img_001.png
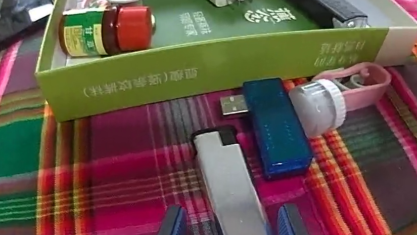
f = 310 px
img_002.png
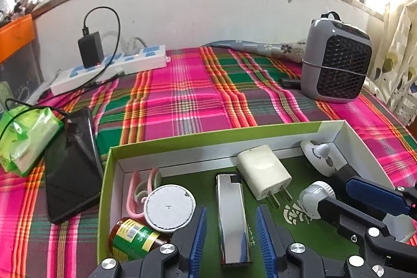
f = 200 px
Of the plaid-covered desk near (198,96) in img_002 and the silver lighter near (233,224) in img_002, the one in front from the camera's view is the silver lighter.
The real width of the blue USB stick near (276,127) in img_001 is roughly 0.02 m.
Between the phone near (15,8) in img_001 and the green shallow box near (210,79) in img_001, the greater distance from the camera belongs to the phone.
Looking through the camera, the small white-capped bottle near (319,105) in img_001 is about 0.14 m away.
